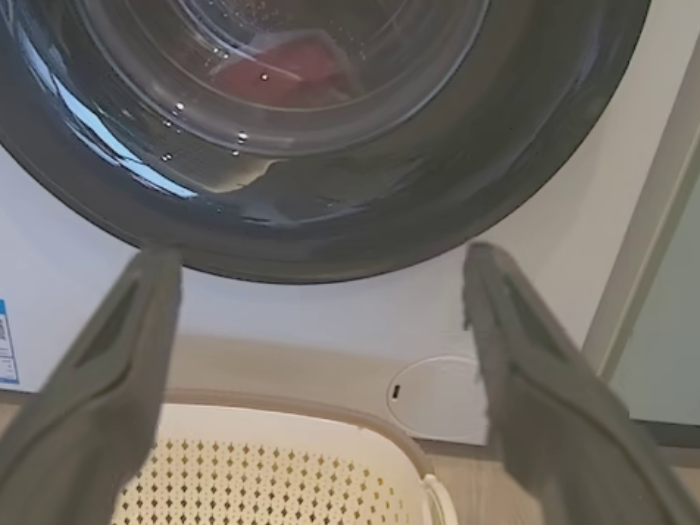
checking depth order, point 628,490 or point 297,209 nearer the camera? point 628,490
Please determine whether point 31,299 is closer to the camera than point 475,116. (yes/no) No
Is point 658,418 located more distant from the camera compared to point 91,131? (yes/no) Yes
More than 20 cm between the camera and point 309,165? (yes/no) Yes
